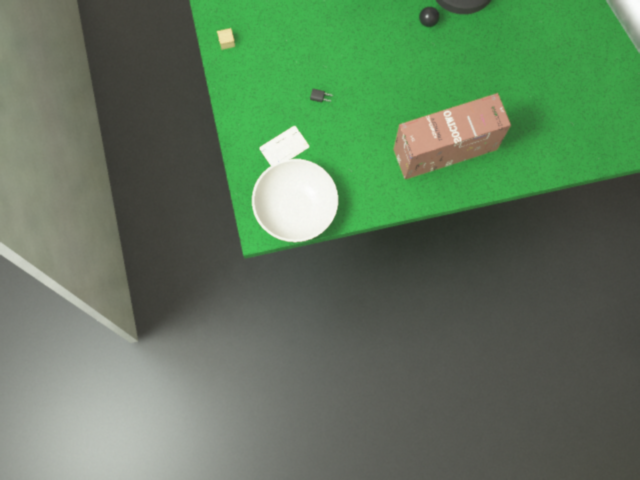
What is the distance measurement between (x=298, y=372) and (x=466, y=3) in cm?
103.1

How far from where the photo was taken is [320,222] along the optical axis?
6.053 ft

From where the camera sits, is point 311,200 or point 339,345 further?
point 339,345

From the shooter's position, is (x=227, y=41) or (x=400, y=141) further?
(x=227, y=41)

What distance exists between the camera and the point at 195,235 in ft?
8.261

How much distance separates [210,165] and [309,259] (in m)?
0.378

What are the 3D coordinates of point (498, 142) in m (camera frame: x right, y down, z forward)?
(0.352, -0.192, 1.850)

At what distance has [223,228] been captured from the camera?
8.277ft

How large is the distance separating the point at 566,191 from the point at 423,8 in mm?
836

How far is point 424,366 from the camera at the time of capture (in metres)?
2.435

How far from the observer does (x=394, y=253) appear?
8.226 ft

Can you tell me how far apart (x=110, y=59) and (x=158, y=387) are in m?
0.932

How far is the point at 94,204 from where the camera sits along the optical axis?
224.5 centimetres

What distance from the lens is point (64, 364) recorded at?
243.5 centimetres

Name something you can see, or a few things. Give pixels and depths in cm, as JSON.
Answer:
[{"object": "card", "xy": [284, 146], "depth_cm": 190.0}, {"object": "block", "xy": [226, 38], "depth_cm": 192.7}]

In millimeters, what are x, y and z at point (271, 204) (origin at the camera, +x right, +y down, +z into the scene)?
(-96, -71, 1864)

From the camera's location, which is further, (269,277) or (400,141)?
(269,277)

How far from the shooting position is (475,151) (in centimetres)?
185.7
